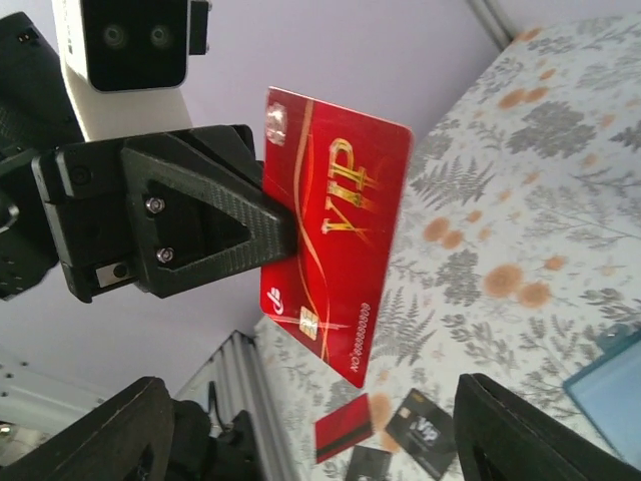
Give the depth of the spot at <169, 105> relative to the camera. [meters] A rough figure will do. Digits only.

0.18

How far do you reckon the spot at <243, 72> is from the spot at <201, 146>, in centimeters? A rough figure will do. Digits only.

55

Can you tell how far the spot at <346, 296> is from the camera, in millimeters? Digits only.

131

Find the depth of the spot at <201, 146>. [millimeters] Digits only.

171

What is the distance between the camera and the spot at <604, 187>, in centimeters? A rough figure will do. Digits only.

44

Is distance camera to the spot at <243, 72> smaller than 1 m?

yes

